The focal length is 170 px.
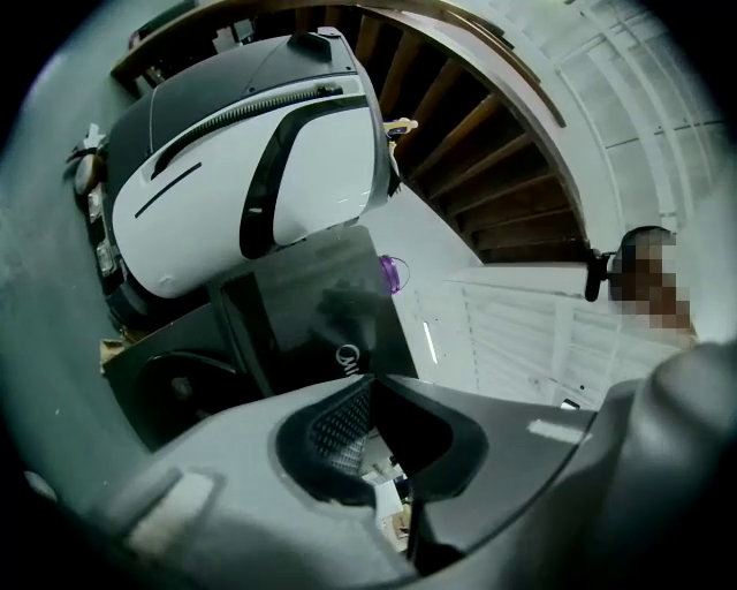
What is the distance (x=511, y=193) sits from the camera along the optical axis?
1031 mm

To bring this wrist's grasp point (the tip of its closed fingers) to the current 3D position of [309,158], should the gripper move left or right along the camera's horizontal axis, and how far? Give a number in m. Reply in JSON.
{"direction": "left", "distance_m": 0.152}

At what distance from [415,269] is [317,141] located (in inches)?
65.81

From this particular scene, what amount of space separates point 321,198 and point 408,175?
153.2 cm

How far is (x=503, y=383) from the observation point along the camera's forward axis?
223.7 centimetres

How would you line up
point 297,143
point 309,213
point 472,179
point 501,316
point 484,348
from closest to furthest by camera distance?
point 297,143 → point 309,213 → point 472,179 → point 501,316 → point 484,348

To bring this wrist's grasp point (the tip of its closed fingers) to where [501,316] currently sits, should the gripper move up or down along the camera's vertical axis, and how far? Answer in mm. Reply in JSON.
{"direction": "down", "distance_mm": 293}

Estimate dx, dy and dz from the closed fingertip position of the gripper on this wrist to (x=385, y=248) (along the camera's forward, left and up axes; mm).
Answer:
(1640, -140, 495)

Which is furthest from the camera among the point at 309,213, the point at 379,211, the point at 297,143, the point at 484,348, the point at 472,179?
the point at 484,348

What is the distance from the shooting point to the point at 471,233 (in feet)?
5.932

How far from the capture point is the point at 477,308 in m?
2.513

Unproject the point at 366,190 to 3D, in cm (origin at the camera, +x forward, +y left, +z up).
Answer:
(44.2, 1.1, 27.9)

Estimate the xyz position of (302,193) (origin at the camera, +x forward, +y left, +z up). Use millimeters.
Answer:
(378, 168, 242)

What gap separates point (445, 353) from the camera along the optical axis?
3977 millimetres

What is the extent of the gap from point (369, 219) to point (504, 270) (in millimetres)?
1494

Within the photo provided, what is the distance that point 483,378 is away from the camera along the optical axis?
2.779 metres

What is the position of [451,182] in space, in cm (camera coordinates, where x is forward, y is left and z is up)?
(124.9, -68.3, 91.6)

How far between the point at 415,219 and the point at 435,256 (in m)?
0.475

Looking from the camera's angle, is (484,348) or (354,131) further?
(484,348)

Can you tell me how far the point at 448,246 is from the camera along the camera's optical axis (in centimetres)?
187.3

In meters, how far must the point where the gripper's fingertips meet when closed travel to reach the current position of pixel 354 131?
0.496

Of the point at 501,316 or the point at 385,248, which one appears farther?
the point at 501,316

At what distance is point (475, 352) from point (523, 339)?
1242 mm

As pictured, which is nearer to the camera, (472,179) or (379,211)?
(472,179)

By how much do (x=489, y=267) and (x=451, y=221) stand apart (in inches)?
26.48

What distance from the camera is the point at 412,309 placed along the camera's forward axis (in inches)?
191.62

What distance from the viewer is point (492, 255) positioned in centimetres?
182.0
